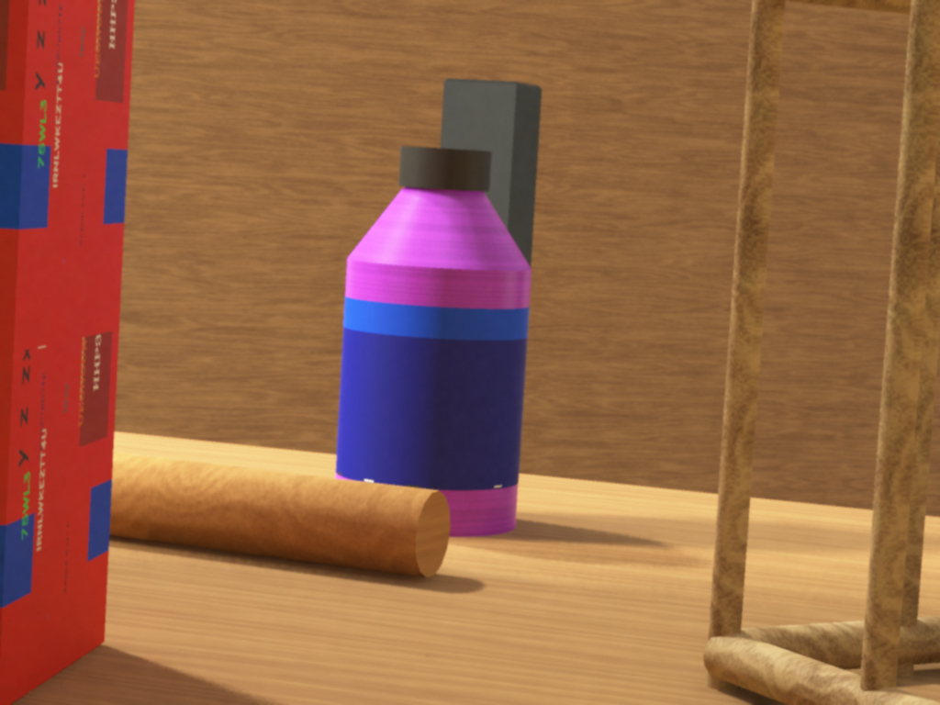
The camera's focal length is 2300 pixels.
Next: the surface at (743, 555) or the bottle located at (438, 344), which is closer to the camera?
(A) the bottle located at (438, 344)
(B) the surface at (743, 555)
B
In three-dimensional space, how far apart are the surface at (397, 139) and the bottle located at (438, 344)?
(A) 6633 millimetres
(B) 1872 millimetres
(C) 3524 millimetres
C
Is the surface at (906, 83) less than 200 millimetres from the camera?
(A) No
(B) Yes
A
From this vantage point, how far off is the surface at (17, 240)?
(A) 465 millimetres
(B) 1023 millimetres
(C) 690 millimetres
A
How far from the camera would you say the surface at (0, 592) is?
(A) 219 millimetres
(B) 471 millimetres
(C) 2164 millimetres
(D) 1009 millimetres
B
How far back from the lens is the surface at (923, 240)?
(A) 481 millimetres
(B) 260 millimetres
A
